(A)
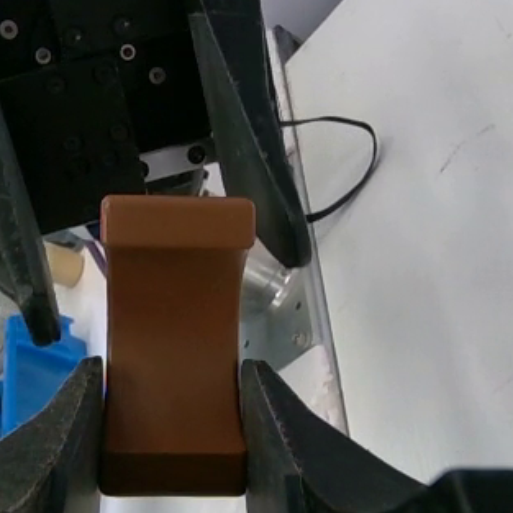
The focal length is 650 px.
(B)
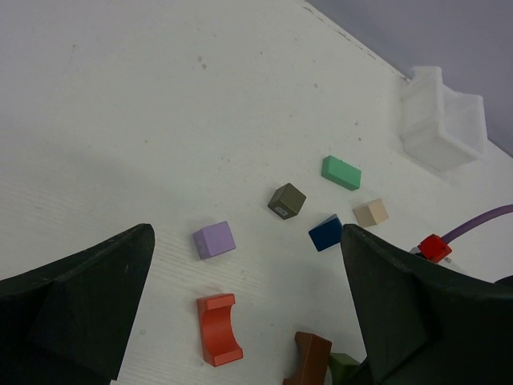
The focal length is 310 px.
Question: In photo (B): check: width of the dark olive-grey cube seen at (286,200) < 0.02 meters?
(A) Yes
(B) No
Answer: B

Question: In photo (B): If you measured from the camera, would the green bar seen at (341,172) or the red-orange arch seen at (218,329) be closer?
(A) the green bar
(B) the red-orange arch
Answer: B

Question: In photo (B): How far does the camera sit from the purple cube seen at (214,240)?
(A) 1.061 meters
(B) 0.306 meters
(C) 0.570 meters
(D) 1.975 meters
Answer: B

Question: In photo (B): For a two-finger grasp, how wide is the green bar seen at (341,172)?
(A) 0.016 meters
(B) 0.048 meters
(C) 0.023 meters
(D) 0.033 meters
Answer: D

